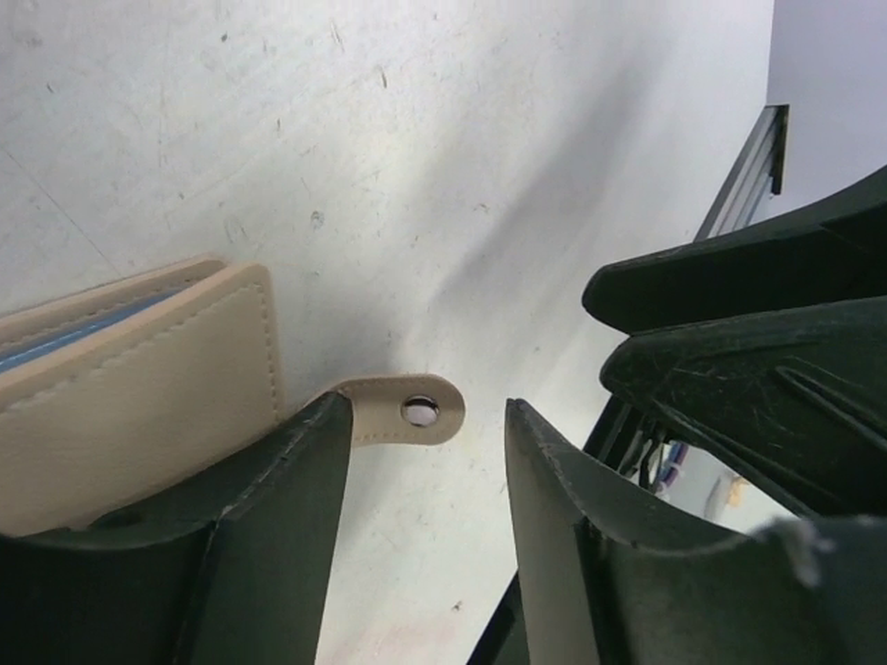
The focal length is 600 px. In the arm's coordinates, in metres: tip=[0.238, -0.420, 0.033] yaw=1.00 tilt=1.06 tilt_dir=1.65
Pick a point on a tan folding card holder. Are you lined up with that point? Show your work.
Tan folding card holder: pixel (45, 442)
Where the gripper would land if lowered vertically: (423, 407)
Error right in the picture ~ -0.081 m
Error up in the picture ~ 0.024 m (measured in the arm's xy plane; from this camera angle, the point appears below the landing spot)
Picture right, in the arm's axes = (cos(yaw), sin(yaw)) = (cos(1.00), sin(1.00)) = (0.540, 0.841)
Picture up, in the arm's axes = (-sin(yaw), cos(yaw)) = (-0.841, 0.540)
Move = error right * picture right + error up * picture up = -0.081 * (0.540, 0.841) + 0.024 * (-0.841, 0.540) = (-0.064, -0.055) m
New position = tip + move = (0.238, -0.420) + (-0.064, -0.055) = (0.174, -0.475) m
Distance to move = sqrt((-0.064)**2 + (-0.055)**2) = 0.084 m
Lined up (within 0.02 m)? 0.084 >= 0.02, so no
